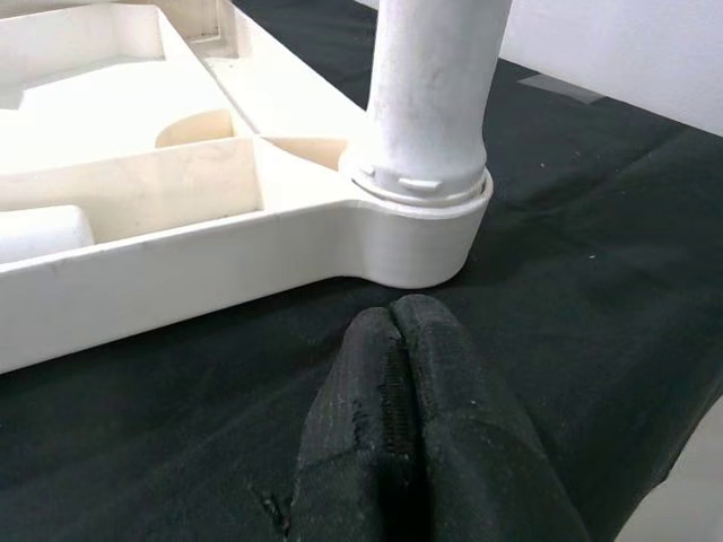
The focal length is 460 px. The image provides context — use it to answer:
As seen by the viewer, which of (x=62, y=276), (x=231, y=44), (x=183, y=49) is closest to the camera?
(x=62, y=276)

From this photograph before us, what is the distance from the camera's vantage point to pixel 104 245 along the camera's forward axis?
0.13 metres

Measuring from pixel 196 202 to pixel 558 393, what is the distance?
6.06 inches

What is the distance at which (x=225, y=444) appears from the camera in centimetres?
11.9

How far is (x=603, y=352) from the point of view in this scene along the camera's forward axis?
0.17m

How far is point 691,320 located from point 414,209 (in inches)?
4.85

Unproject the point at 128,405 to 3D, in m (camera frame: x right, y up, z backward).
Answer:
(-0.074, -0.041, -0.141)

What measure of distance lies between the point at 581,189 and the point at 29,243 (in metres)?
0.25

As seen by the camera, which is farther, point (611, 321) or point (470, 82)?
point (611, 321)

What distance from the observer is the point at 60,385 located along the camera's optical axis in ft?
0.48

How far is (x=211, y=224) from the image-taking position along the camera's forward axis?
5.63 inches

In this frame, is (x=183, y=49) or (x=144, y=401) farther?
(x=183, y=49)

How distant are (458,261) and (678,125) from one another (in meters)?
0.26

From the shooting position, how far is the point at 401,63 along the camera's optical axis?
0.14 metres

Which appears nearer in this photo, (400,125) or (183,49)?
(400,125)

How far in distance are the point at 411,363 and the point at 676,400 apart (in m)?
0.14

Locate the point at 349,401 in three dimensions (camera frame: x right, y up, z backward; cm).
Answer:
(-0.2, -1.7, -6.1)

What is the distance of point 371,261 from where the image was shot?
0.18 m

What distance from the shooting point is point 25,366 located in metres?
0.15

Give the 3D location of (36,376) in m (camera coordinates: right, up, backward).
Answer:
(-0.106, -0.034, -0.147)

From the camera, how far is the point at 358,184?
163mm

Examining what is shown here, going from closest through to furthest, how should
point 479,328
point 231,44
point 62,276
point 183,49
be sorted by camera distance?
point 62,276 → point 479,328 → point 183,49 → point 231,44

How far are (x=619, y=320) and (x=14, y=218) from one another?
21.6 centimetres
